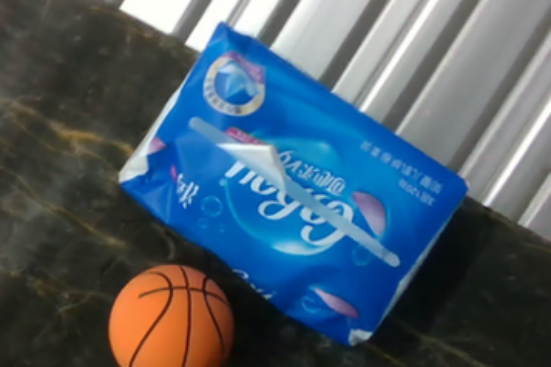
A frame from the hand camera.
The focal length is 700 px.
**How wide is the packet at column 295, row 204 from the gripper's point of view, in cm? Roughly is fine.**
Somewhere near 9 cm.

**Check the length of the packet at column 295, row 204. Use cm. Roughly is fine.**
About 14 cm, I think.

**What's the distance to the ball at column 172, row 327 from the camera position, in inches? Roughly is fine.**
About 12 in.

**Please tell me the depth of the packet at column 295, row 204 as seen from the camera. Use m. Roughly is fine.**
Close to 0.31 m.

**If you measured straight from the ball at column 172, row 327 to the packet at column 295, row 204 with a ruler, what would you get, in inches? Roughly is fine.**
It's about 3 in.

